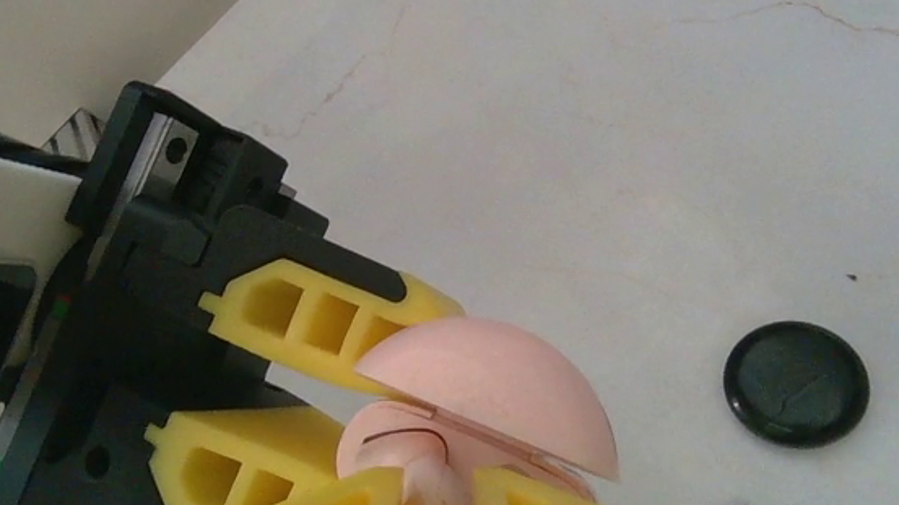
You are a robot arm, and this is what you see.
Q1. hey, could you tell me where the black round disc is compared to the gripper's fingertips? i'd like x, y, z in mm, with the camera's axes being x right, y down, z forward.
A1. (137, 12, 146)

Q2. The lid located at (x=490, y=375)'s position minus the fingertip position, in camera axes x right, y down, z forward, units of mm: what is it?
A2. (8, -17, 5)

